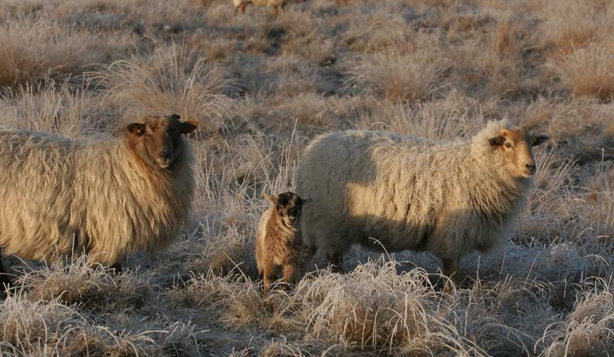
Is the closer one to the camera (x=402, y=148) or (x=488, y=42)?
(x=402, y=148)

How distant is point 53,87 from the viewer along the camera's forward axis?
1983cm

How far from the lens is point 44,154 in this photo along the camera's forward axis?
10810 millimetres

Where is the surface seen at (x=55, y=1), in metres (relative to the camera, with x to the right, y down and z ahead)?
(-4.98, -3.50, 31.45)

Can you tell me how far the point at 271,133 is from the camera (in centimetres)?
2006

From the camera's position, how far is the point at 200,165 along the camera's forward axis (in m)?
17.4

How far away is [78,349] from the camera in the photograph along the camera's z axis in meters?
8.73

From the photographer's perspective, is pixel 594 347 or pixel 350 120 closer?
pixel 594 347

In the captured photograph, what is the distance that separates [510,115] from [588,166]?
330 centimetres

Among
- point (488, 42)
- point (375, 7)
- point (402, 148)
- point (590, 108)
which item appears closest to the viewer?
point (402, 148)

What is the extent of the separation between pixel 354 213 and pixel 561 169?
291 inches

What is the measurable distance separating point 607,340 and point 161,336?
279 centimetres

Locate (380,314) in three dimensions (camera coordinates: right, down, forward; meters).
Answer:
(0.45, 0.83, 9.75)

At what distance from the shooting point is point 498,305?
1108 cm

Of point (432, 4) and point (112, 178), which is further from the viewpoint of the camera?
point (432, 4)

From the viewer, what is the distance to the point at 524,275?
41.7 ft

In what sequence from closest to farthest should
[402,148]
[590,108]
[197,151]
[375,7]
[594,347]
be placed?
1. [594,347]
2. [402,148]
3. [197,151]
4. [590,108]
5. [375,7]

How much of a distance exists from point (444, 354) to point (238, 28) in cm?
2108

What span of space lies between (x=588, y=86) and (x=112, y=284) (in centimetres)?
1383

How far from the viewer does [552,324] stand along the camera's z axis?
9887 millimetres

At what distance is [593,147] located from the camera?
64.3ft

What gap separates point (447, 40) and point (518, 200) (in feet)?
56.8

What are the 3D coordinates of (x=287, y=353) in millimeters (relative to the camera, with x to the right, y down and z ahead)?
(-110, 1007, 9175)
